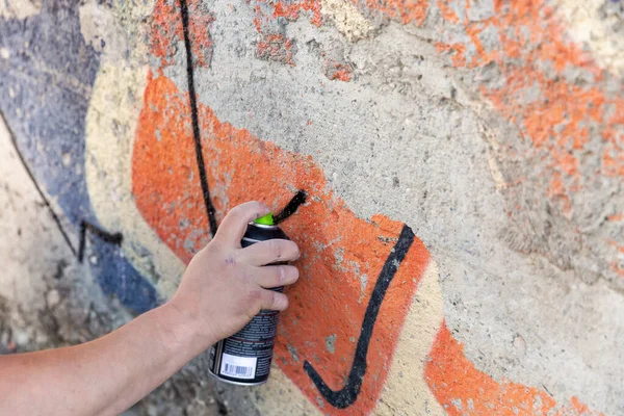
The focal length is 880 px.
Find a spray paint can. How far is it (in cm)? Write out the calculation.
Pixel: (257, 334)
Edges: (240, 384), (269, 213)
Span in pixels = √((269 - 240)² + (384 - 213)²) = 173 px
True span ≈ 19.0 cm
Distance = focal length × true span / span in pixels = 880 × 19.0 / 173 = 96.6 cm
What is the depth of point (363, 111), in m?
0.889
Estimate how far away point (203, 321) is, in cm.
92.4
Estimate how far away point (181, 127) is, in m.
1.101
